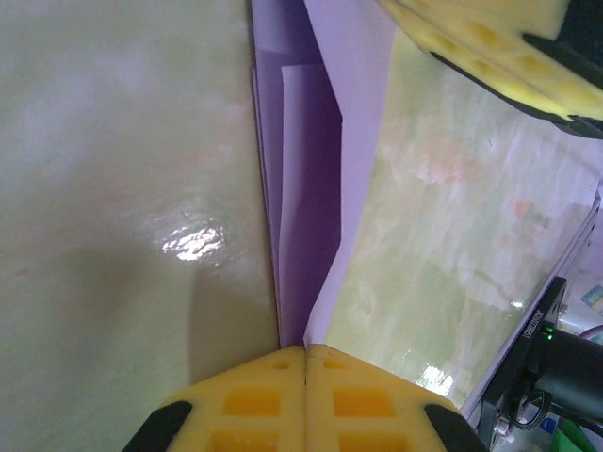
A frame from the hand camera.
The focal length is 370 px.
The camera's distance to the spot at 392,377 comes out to seventy-three millimetres.
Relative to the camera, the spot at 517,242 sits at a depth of two hundred thirty-five millimetres.
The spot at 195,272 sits sixty-seven millimetres from the camera.
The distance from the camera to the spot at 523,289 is two hundred eighty-five millimetres.
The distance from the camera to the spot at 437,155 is one hundred twenty-five millimetres.
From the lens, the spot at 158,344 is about sixty-five millimetres away.
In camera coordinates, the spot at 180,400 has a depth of sixty-five millimetres.
